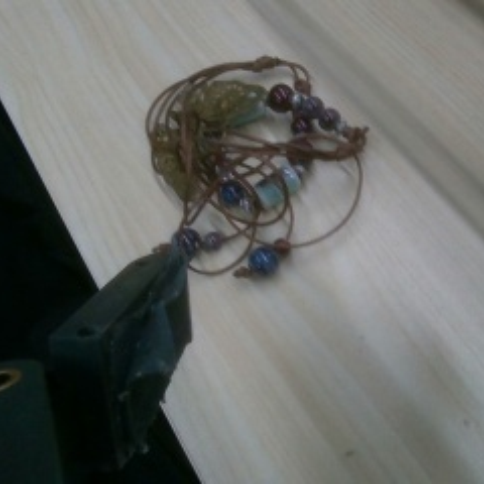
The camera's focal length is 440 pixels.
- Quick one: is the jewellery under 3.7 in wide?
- Yes
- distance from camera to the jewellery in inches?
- 6 in
